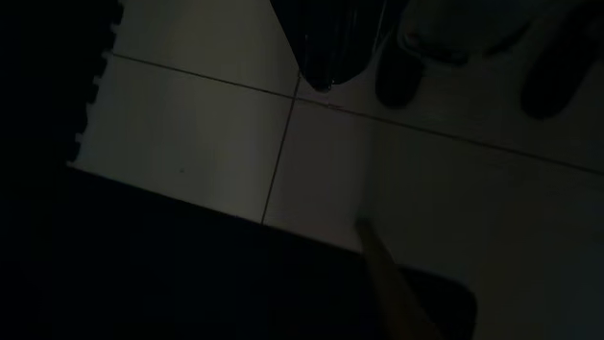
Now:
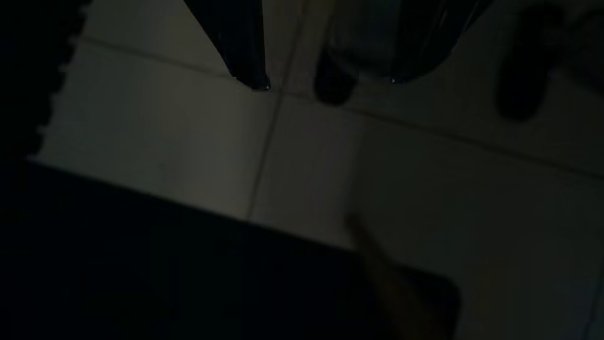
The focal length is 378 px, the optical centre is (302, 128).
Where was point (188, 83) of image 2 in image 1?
[207, 92]
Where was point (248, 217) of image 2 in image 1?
[263, 220]
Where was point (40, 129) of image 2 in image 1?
[78, 136]
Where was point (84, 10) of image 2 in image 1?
[115, 27]
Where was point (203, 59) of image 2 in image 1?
[220, 69]
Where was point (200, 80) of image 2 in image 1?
[218, 89]
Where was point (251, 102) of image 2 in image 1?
[265, 109]
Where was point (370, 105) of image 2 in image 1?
[380, 110]
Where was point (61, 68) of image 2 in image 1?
[95, 80]
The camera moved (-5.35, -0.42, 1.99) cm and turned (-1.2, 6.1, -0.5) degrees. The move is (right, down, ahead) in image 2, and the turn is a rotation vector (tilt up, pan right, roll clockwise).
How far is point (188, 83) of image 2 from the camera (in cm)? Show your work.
In image 1: (207, 92)
Lens distortion: small
With the camera's turn undone = (207, 92) rotated by (1.2, -6.1, 0.5) degrees = (163, 82)
Shift in x = 163 − 188 = -25 px
Pixels from centre = 163 − 302 = -139 px
Depth = (focal length × move right − pixels from centre × move ahead) / shift = (378 × (-5.35) − (-139) × 1.99) / (-25) = (-2022.3 − (-276.61)) / (-25) = -1745.69 / (-25) = 69.8 cm
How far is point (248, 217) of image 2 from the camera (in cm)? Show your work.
In image 1: (263, 220)
Lens distortion: small
With the camera's turn undone = (263, 220) rotated by (1.2, -6.1, 0.5) degrees = (221, 213)
Shift in x = 221 − 248 = -27 px
Pixels from centre = 221 − 302 = -81 px
Depth = (focal length × move right − pixels from centre × move ahead) / shift = (378 × (-5.35) − (-81) × 1.99) / (-27) = (-2022.3 − (-161.19)) / (-27) = -1861.11 / (-27) = 68.9 cm
